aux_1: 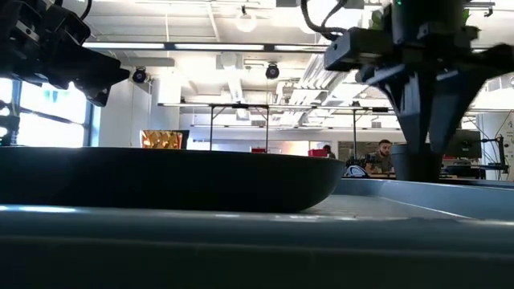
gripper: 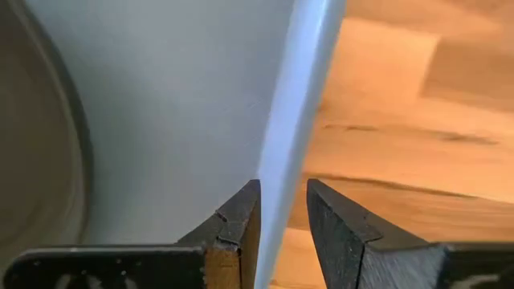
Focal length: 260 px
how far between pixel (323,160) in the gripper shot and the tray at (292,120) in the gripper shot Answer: 3.3 cm.
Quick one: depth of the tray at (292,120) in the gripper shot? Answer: 15.0 cm.
